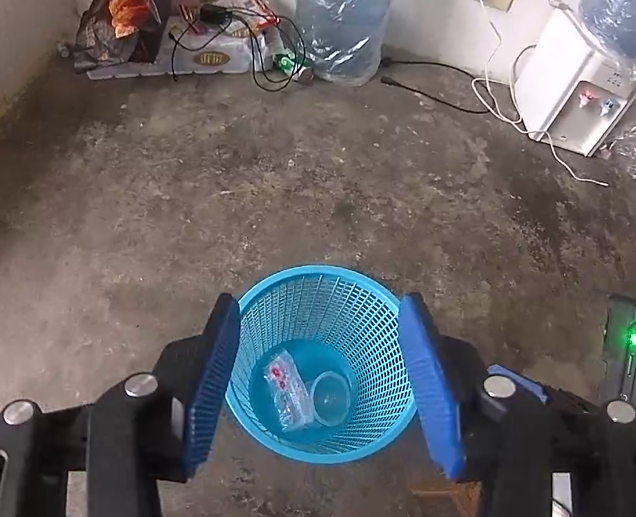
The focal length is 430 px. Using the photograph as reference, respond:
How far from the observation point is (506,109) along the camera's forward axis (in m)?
1.185

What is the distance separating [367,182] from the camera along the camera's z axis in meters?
0.931

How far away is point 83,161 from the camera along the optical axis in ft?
2.681

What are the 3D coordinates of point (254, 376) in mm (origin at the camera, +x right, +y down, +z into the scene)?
(-103, 196, 674)

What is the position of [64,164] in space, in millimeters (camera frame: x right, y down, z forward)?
(-565, -193, 804)

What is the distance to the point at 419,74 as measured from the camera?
46.53 inches

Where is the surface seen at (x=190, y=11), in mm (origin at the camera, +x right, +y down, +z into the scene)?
(-345, -651, 956)

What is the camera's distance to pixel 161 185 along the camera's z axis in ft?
2.715

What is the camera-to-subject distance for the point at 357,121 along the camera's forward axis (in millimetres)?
1024

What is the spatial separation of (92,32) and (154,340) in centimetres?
71.5

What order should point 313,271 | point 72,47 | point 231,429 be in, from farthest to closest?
point 72,47 > point 231,429 > point 313,271

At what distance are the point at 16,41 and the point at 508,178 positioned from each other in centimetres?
136.3

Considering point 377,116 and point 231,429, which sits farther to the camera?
point 377,116

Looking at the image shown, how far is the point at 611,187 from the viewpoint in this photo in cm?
111.2

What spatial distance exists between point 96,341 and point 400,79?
3.434ft

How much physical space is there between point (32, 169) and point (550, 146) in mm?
1423

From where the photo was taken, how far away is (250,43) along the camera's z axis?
38.39 inches

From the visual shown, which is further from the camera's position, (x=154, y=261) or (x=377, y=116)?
(x=377, y=116)

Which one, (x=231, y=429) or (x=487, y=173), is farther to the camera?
(x=487, y=173)

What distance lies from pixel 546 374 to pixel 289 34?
3.439ft

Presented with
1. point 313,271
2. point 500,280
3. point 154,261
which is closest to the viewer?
point 313,271

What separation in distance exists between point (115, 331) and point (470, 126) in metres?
1.023

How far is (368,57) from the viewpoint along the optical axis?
1.056m
